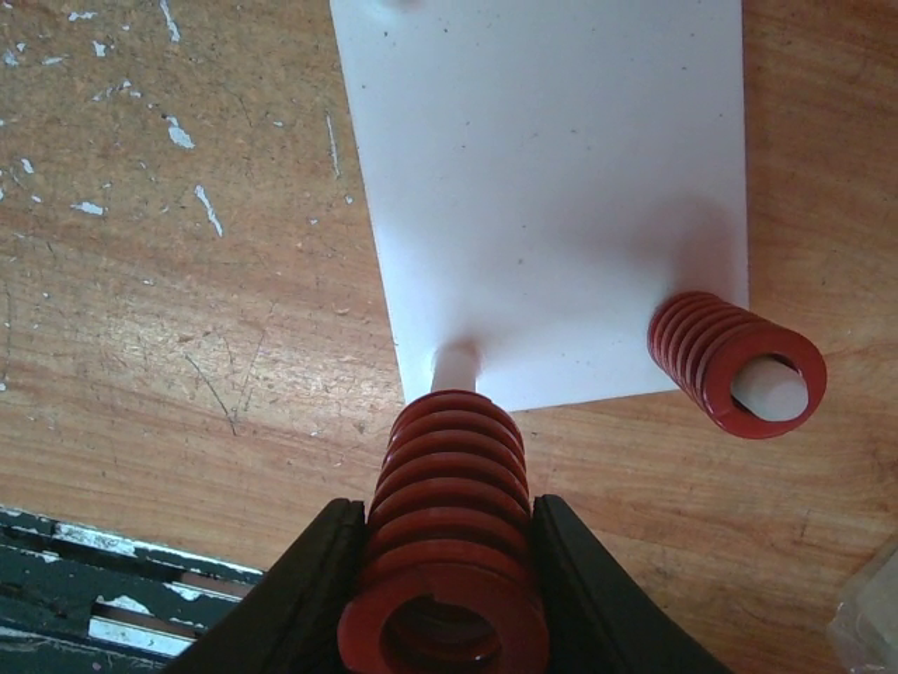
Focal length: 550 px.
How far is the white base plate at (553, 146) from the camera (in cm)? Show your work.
True span ≈ 12.0 cm
Edges: (369, 206), (744, 197)
Span in pixels = √((744 - 369)² + (206 - 197)²) = 375 px
Distance = focal length · true span / span in pixels = 550 · 12.0 / 375 = 17.6 cm
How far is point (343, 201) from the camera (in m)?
0.19
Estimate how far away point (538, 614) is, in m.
0.07
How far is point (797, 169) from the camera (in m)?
0.18
